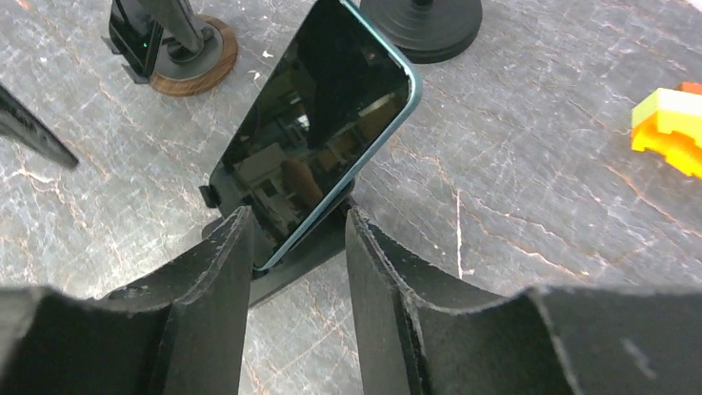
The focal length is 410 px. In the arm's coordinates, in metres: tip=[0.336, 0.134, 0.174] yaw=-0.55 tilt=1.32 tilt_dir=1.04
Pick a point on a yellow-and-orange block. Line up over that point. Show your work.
Yellow-and-orange block: pixel (671, 115)
Spot straight below the gripper: (312, 284)
Gap right in the picture ≈ 0.264 m
Gap up in the picture ≈ 0.111 m
Picture right, in the arm's axes = (cos(yaw), sin(yaw)) = (cos(-0.55), sin(-0.55)) = (0.853, -0.523)
Picture up, in the arm's axes = (-sin(yaw), cos(yaw)) = (0.523, 0.853)
Move = gap right × picture right + gap up × picture up = 0.264 × (0.853, -0.523) + 0.111 × (0.523, 0.853) = (0.283, -0.043) m
Goal = tip + move = (0.336, 0.134) + (0.283, -0.043) = (0.619, 0.091) m
Length of the move = √(0.283² + (-0.043)²) = 0.286 m
Lined up already (within 0.02 m)? 0.286 ≥ 0.02, so no
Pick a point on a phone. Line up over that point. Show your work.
Phone: pixel (337, 98)
Spot straight below the gripper: (312, 284)
Gap right in the picture ≈ 0.016 m
Gap up in the picture ≈ 0.059 m
Picture right, in the arm's axes = (cos(yaw), sin(yaw)) = (cos(-0.55), sin(-0.55)) = (0.853, -0.523)
Picture up, in the arm's axes = (-sin(yaw), cos(yaw)) = (0.523, 0.853)
Move = gap right × picture right + gap up × picture up = 0.016 × (0.853, -0.523) + 0.059 × (0.523, 0.853) = (0.045, 0.042) m
Goal = tip + move = (0.336, 0.134) + (0.045, 0.042) = (0.381, 0.176) m
Length of the move = √(0.045² + 0.042²) = 0.062 m
Lined up already (within 0.02 m)? 0.062 ≥ 0.02, so no
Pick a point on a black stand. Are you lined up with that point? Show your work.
Black stand: pixel (431, 18)
Spot straight below the gripper: (312, 284)
Gap right in the picture ≈ 0.109 m
Gap up in the picture ≈ 0.228 m
Picture right, in the arm's axes = (cos(yaw), sin(yaw)) = (cos(-0.55), sin(-0.55)) = (0.853, -0.523)
Picture up, in the arm's axes = (-sin(yaw), cos(yaw)) = (0.523, 0.853)
Move = gap right × picture right + gap up × picture up = 0.109 × (0.853, -0.523) + 0.228 × (0.523, 0.853) = (0.212, 0.137) m
Goal = tip + move = (0.336, 0.134) + (0.212, 0.137) = (0.548, 0.271) m
Length of the move = √(0.212² + 0.137²) = 0.252 m
Lined up (within 0.02 m)? 0.252 ≥ 0.02, so no
